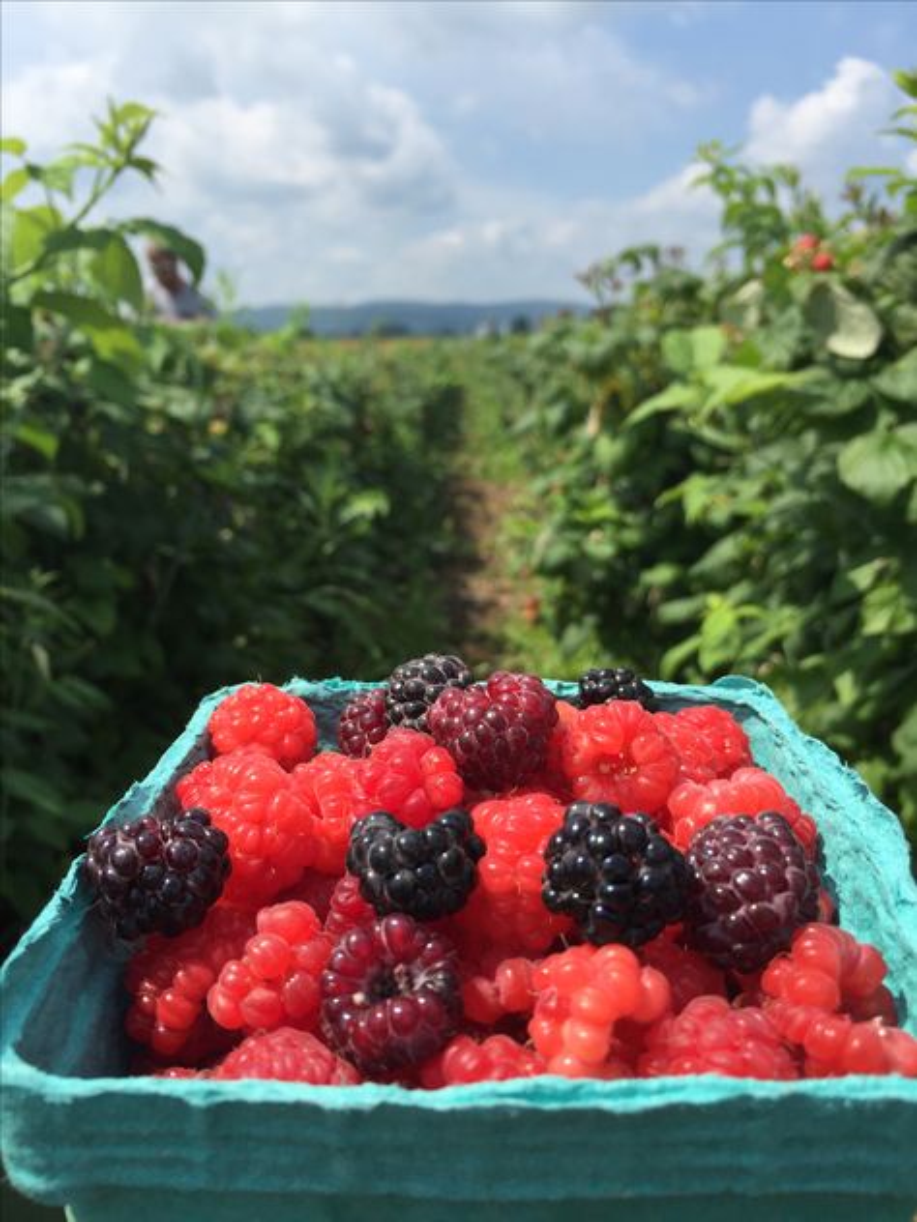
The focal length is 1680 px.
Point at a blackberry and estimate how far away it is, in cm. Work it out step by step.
Location: (747, 890)
Edge pixels: (734, 969), (765, 811)
Apparent size = sqrt((765 - 734)^2 + (969 - 811)^2) = 161 px
Actual size: about 1.9 cm
Depth = focal length * actual size / apparent size = 1680 * 1.9 / 161 = 19.8 cm
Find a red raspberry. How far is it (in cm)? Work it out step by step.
Location: (182, 985)
Edge pixels: (151, 1050), (223, 905)
Apparent size = sqrt((223 - 151)^2 + (1050 - 905)^2) = 162 px
Actual size: about 1.9 cm
Depth = focal length * actual size / apparent size = 1680 * 1.9 / 162 = 19.7 cm
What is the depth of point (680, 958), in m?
0.200
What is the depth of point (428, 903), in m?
0.196
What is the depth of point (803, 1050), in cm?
18.9
